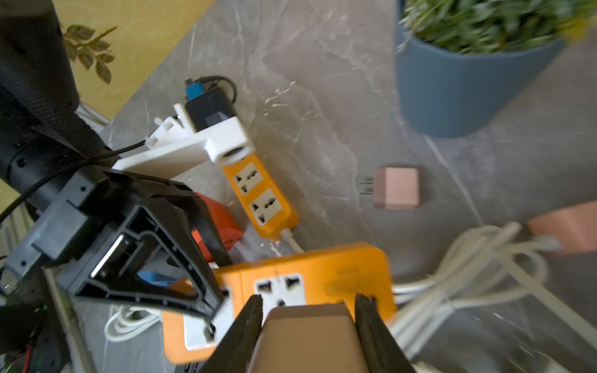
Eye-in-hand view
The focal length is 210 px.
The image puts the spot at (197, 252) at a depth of 130 millimetres.
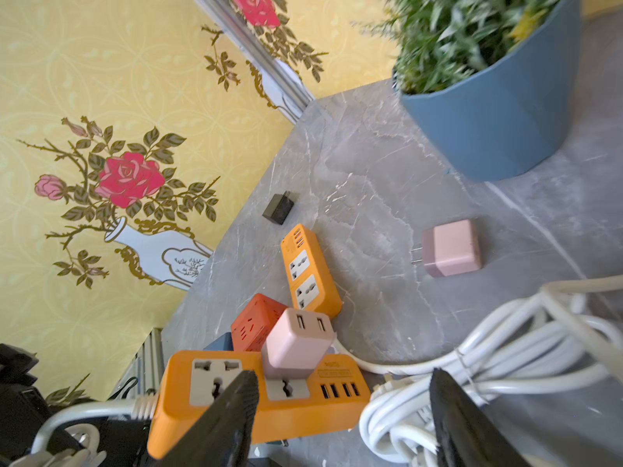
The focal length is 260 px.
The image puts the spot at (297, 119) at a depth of 790 millimetres.
